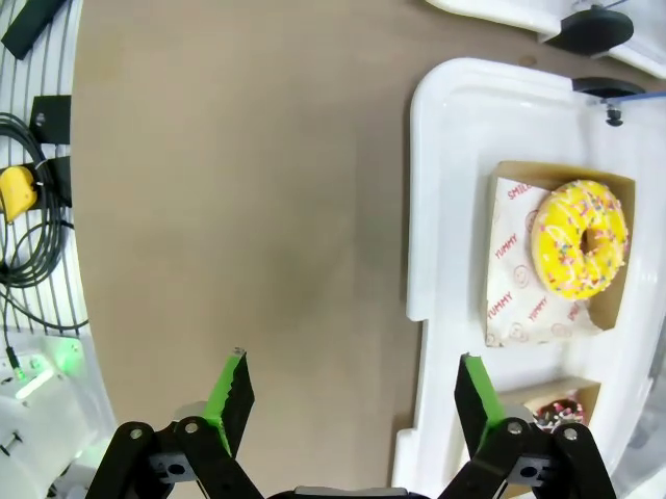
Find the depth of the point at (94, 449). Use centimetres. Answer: 44.0 centimetres.
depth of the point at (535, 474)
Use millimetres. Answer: 87 millimetres.
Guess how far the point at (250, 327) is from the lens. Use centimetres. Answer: 27.2 centimetres.
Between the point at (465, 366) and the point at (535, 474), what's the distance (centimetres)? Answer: 5.1 centimetres.
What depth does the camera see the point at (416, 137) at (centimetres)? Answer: 22.3 centimetres.
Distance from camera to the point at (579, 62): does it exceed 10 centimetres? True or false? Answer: True.
